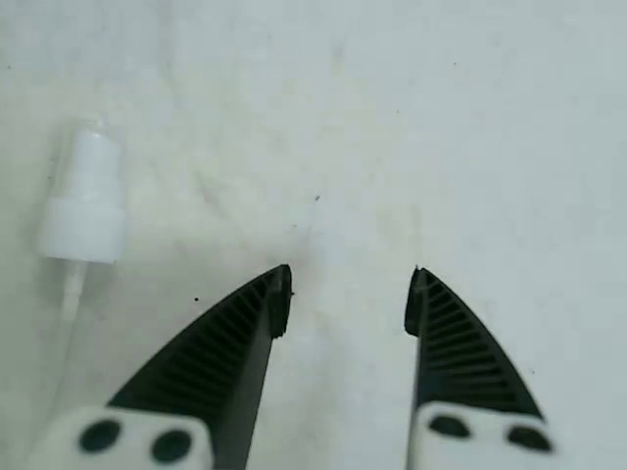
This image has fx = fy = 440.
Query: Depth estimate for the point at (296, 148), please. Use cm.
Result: approx. 16.8 cm
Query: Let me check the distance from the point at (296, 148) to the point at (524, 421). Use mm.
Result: approx. 121 mm
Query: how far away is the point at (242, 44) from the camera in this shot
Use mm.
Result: approx. 167 mm
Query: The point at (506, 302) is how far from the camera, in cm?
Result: approx. 18.0 cm
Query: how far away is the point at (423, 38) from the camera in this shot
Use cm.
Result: approx. 18.2 cm
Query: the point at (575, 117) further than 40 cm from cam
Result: no
